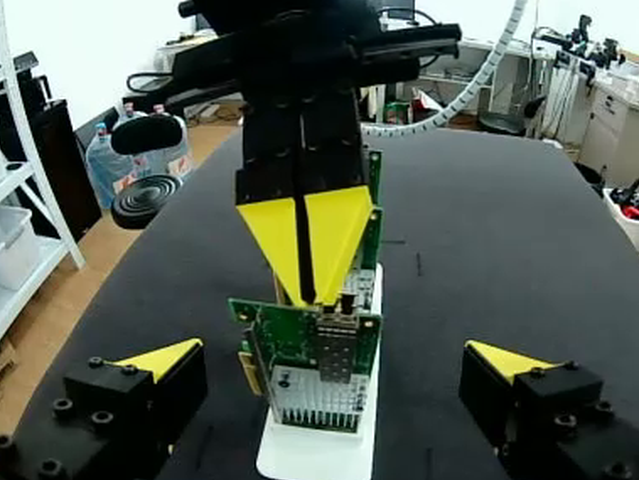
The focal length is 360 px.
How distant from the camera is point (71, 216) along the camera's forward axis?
5.113ft

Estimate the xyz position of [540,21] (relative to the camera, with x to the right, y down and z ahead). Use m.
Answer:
(1.810, -1.772, 2.075)

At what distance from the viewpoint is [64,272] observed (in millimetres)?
1423

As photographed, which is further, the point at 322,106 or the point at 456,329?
the point at 456,329

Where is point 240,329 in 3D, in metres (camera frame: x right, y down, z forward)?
(-0.073, 0.083, 0.317)

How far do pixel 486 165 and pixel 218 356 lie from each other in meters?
0.51

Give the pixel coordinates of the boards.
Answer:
(319, 361)

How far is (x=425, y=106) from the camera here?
7.246 feet

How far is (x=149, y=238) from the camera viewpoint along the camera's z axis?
0.42m

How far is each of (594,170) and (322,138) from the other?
83.45 inches

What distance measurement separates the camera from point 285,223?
116mm

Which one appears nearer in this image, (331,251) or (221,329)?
(331,251)

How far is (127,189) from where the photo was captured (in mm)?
1279

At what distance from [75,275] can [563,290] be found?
1822mm

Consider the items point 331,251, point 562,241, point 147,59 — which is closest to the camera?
point 331,251

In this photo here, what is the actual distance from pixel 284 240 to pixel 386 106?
2398 mm

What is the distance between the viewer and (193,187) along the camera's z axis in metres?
0.52

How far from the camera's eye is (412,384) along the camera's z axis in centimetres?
26.7
